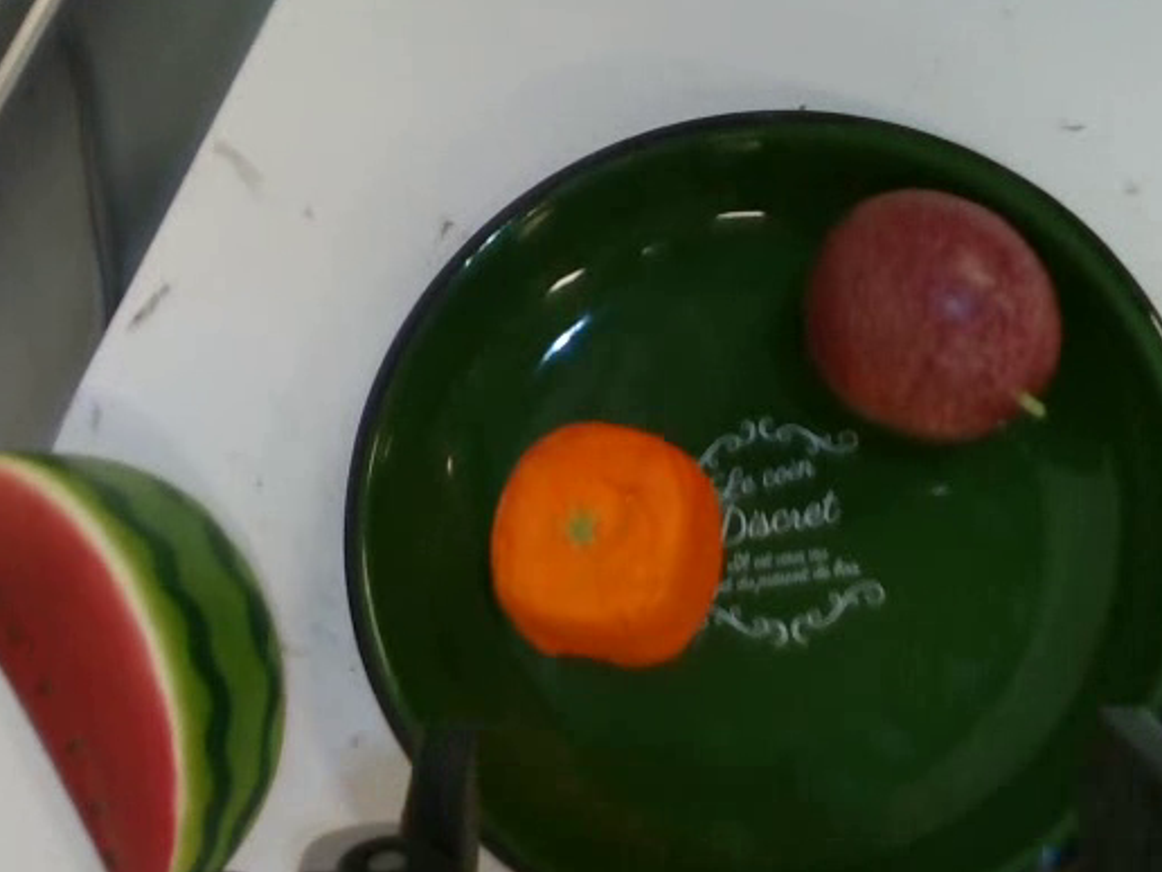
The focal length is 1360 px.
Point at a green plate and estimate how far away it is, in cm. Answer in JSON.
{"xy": [926, 715], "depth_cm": 36.3}
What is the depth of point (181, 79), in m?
0.76
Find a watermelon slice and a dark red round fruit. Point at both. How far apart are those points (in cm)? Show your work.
Watermelon slice: at (104, 663), depth ≈ 36.7 cm
Dark red round fruit: at (931, 312), depth ≈ 33.6 cm
Offset across the image ≈ 23.0 cm
Depth offset = 36.7 - 33.6 = 3.1 cm
Total distance = √(offset across the image² + depth offset²) = √(23.0² + 3.1²) = 23.2 cm
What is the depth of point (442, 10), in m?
0.45
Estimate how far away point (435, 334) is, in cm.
39.2
